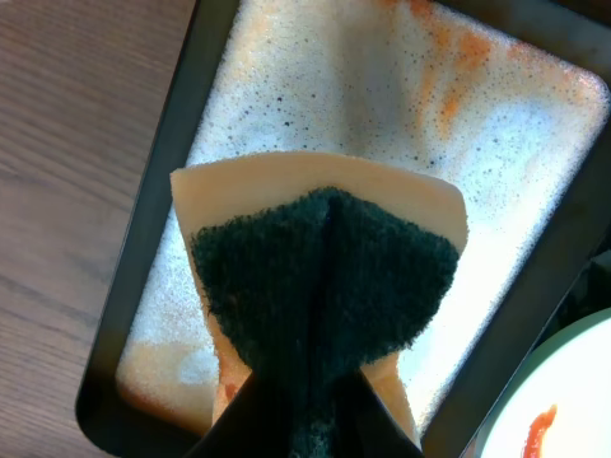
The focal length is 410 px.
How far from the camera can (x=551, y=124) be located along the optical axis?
0.626ft

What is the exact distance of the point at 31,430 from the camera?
26.5cm

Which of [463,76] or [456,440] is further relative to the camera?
[456,440]

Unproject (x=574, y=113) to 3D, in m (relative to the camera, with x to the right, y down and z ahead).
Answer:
(0.124, -0.053, 0.189)

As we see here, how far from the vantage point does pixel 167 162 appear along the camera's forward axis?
20.7 centimetres

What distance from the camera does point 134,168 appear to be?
0.707 ft

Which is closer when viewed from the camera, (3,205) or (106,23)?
(106,23)

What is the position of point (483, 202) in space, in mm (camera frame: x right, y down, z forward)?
(87, -13, 202)

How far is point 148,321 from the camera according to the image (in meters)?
0.228

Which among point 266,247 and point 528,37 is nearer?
point 266,247

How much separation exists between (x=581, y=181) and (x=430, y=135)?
7.5 cm

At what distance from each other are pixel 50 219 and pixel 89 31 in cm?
10.1

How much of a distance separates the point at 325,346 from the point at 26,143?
0.213 meters

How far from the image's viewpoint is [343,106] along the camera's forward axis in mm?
195

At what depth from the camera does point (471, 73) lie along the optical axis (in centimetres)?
18.8

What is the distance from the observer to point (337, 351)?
0.082 metres

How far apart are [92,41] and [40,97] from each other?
0.041 meters

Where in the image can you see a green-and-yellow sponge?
[322, 274]
